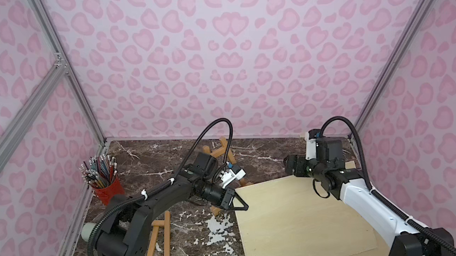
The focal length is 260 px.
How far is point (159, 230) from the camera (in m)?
0.943
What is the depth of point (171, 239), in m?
0.918
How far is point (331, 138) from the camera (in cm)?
70.6
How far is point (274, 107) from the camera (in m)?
1.157
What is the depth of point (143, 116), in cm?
117.9
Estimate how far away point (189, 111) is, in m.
1.164
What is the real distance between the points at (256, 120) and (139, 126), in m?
0.541
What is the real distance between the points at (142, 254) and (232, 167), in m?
0.395
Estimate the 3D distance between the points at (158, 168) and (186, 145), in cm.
17.0
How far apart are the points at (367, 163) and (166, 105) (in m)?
0.924
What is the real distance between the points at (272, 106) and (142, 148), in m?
0.609
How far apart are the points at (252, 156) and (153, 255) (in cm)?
57.9
